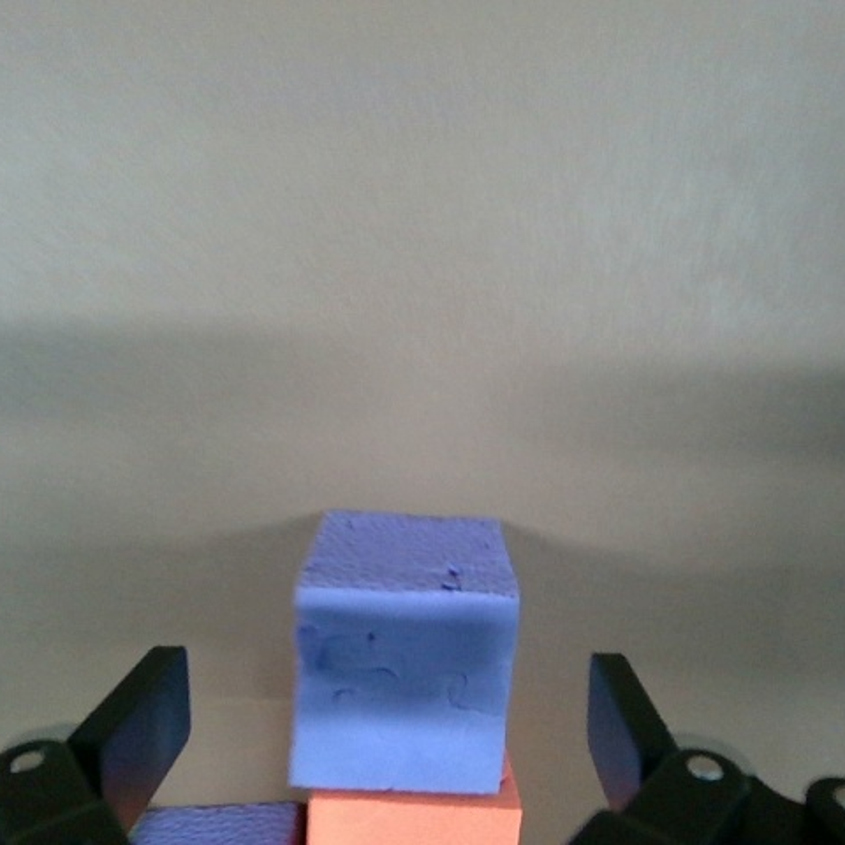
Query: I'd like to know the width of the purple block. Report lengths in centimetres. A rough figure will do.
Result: That'd be about 5 centimetres.
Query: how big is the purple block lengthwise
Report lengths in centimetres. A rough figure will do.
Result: Around 8 centimetres long.
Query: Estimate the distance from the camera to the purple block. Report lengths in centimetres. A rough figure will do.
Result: 17 centimetres or so.
